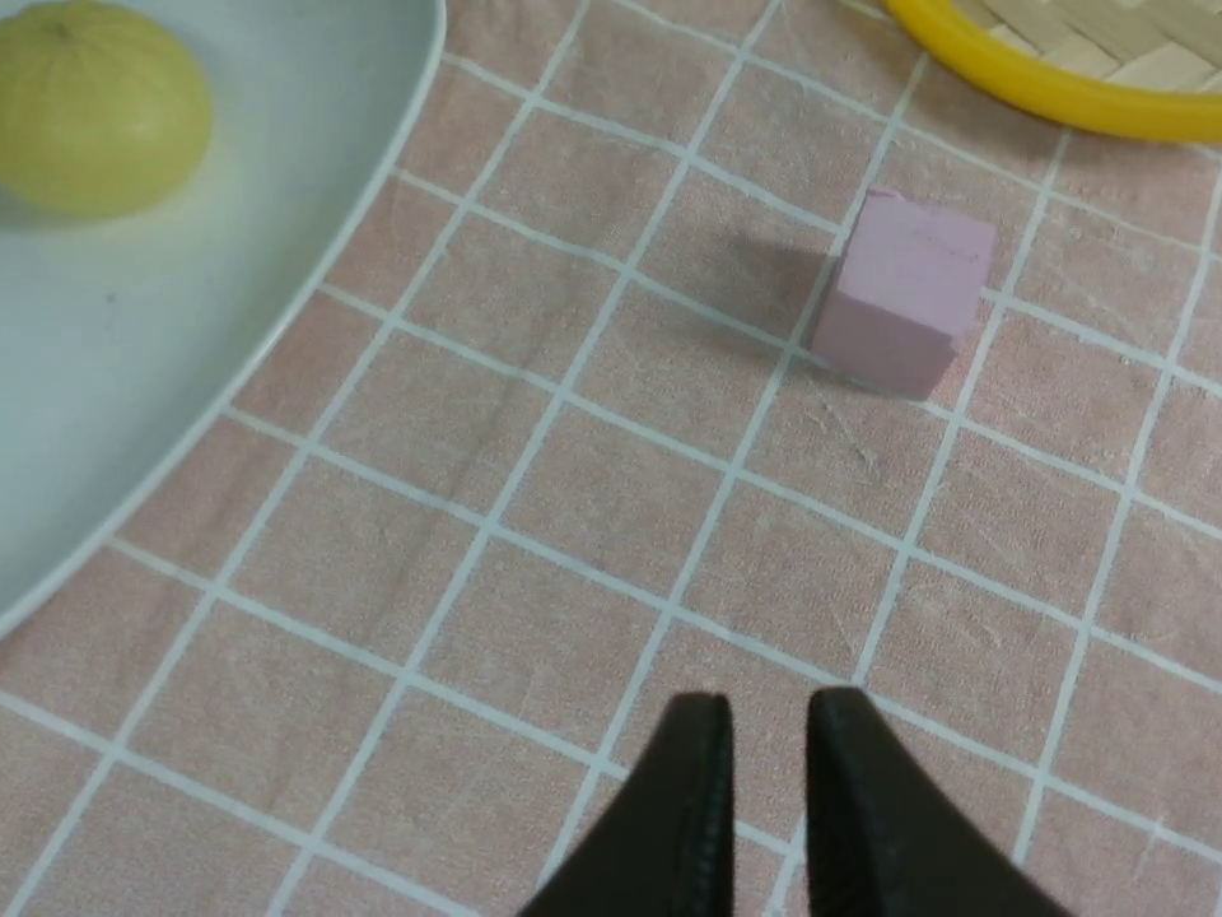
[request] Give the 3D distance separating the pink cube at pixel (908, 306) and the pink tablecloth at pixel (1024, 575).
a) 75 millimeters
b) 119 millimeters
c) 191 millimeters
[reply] a)
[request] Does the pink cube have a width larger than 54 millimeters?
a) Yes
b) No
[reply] b)
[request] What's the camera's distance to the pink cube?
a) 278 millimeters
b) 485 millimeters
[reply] a)
